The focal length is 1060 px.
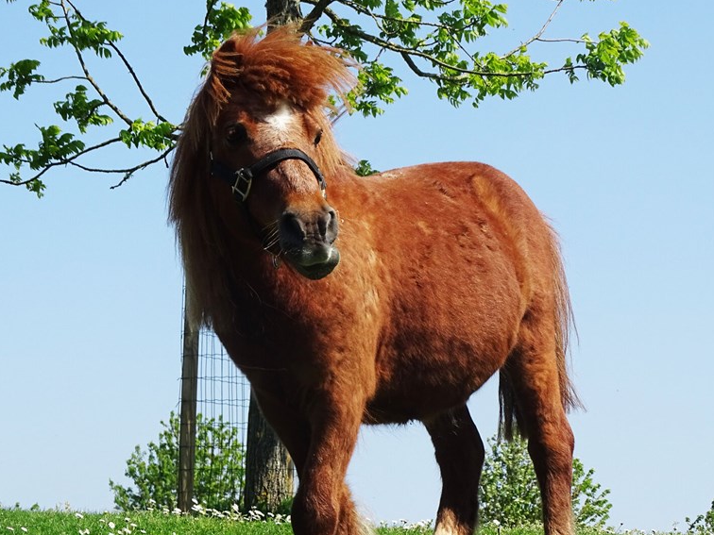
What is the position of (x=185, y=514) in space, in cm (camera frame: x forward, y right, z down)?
(1218, -198, 286)

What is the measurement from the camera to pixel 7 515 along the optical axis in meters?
10.3

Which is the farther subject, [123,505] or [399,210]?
[123,505]

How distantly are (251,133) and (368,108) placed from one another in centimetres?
866

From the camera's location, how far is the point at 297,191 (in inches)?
223

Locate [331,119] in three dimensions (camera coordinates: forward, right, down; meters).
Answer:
(6.44, -0.16, -0.90)

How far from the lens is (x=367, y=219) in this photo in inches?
275

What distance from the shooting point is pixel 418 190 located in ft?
25.9

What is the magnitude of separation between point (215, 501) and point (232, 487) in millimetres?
408

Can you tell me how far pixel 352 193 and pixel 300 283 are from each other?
1.02 meters

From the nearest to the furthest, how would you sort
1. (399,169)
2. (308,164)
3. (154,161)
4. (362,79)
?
(308,164), (362,79), (399,169), (154,161)

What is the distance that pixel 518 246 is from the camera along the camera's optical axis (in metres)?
8.41

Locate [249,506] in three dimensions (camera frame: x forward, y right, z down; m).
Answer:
(12.29, -1.25, 2.78)

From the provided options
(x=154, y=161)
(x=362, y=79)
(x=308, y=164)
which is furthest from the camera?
(x=154, y=161)

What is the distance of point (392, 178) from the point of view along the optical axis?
788 cm

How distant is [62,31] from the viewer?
13.6m

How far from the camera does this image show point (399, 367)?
698cm

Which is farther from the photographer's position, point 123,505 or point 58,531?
point 123,505

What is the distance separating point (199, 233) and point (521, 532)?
5415 millimetres

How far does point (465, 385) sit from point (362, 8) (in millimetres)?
7778

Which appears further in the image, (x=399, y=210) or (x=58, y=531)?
(x=58, y=531)

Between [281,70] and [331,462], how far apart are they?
2256 mm

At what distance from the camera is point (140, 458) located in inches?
618
